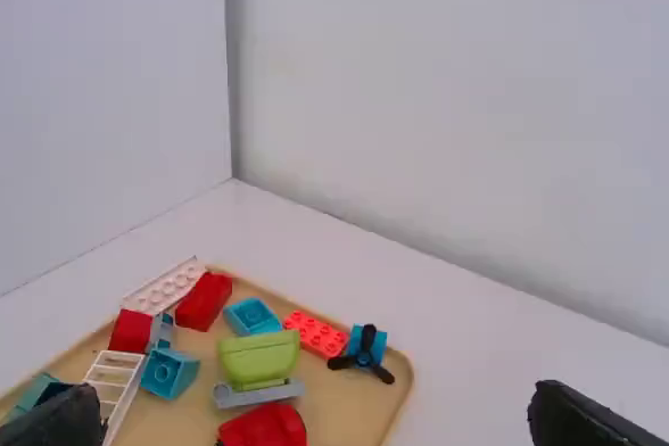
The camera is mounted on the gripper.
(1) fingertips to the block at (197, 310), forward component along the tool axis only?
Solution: Close to 28.2 centimetres.
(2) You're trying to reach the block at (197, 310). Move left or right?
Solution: Left, that's it.
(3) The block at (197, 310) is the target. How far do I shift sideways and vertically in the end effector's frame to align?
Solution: Go 11.2 centimetres left and 16.8 centimetres down.
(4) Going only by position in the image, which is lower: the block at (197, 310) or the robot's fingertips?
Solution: The robot's fingertips are lower in the image.
